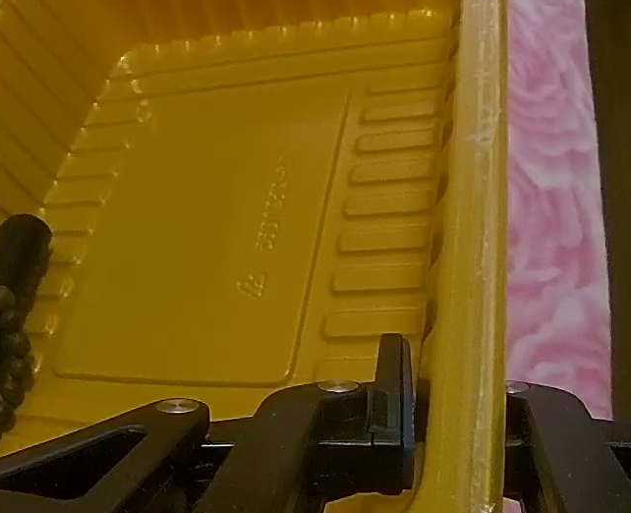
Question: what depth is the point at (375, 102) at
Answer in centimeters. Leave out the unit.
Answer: 25.8

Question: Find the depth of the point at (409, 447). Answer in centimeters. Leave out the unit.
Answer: 9.6

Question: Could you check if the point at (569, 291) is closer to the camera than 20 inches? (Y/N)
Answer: Y

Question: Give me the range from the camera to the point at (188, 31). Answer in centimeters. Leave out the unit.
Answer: 31.6

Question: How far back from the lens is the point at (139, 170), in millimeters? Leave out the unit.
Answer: 272

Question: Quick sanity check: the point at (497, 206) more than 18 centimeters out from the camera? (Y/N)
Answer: N

